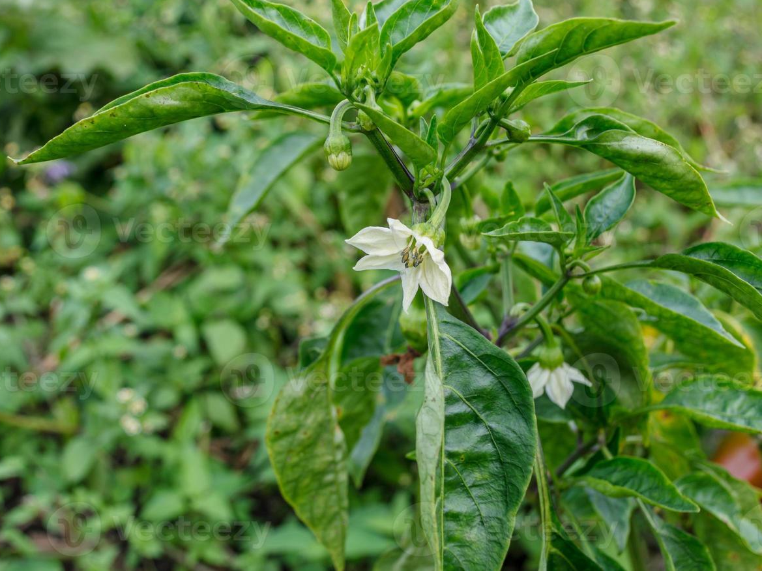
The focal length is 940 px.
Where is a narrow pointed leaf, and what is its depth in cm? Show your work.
Location: (154, 112)
Endpoints: (16, 161), (306, 112)
Apparent span = √((306 − 16)² + (161 − 112)²) = 294 px
Real span ≈ 7.5 cm
Distance from the camera = focal length × real span / apparent span = 940 × 7.5 / 294 = 24.0 cm
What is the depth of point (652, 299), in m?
0.263
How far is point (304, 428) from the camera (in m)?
0.284
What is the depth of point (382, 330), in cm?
31.8
